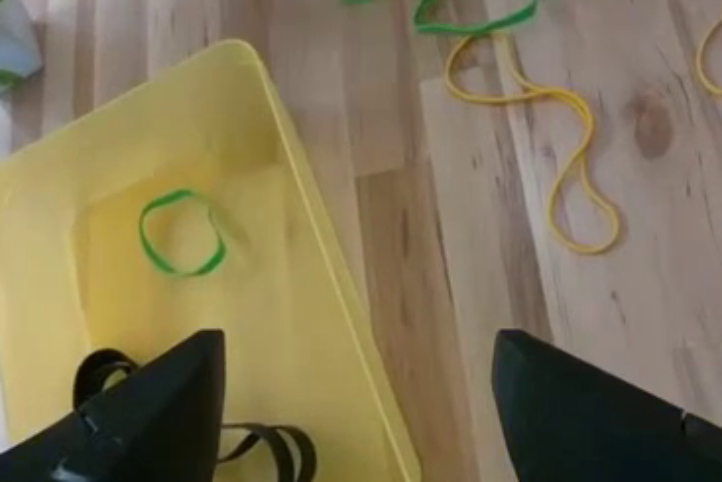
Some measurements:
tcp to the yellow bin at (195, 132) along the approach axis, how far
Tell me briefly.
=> Still 296 mm.
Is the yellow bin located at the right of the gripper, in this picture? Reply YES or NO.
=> NO
